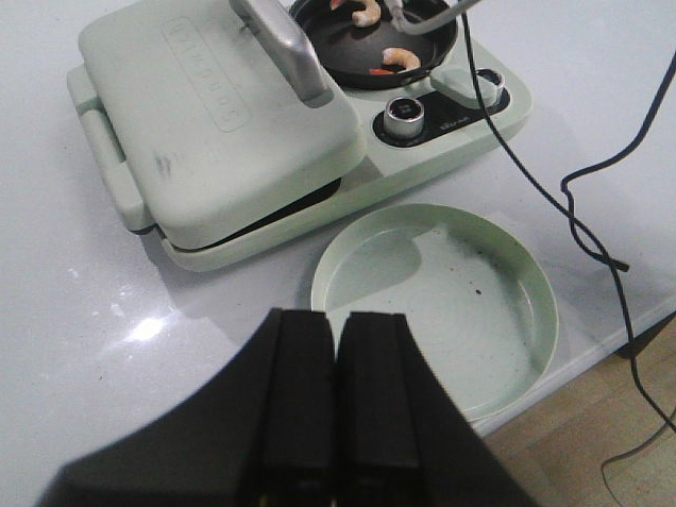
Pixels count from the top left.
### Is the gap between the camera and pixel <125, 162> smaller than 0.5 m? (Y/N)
Y.

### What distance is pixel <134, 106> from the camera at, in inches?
15.6 in.

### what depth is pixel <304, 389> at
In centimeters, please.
8.8 cm.

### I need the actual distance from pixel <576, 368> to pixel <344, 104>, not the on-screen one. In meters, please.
0.259 m.

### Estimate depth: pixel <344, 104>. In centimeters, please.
37.4 cm.

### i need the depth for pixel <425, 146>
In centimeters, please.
43.3 cm.

